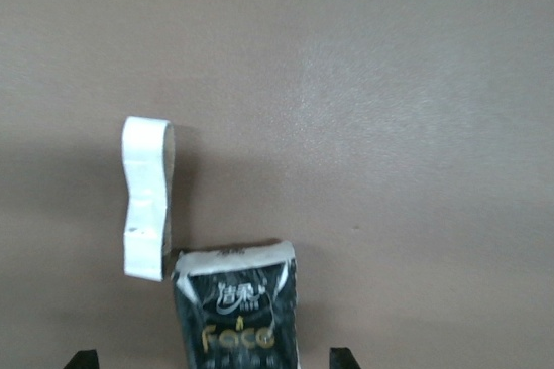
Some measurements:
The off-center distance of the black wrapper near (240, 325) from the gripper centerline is 1 centimeter to the right.
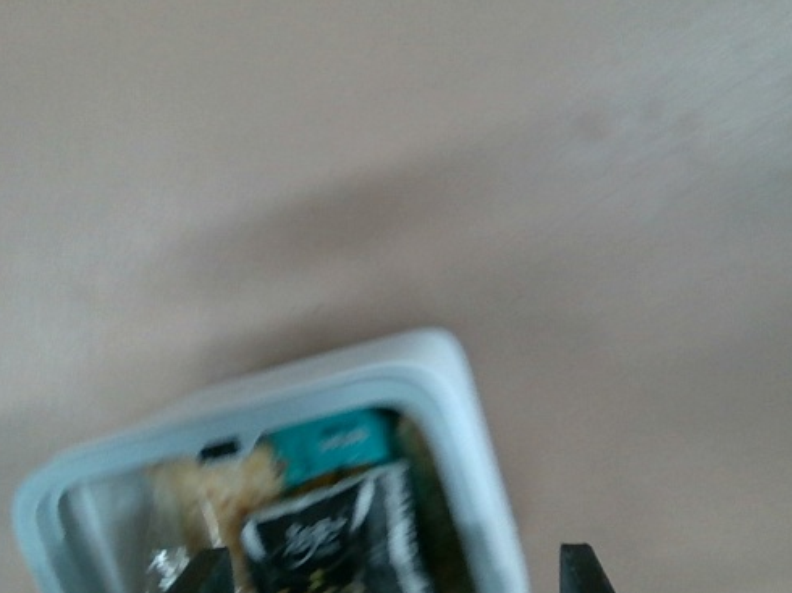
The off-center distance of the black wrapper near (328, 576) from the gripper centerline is 2 centimeters to the left.
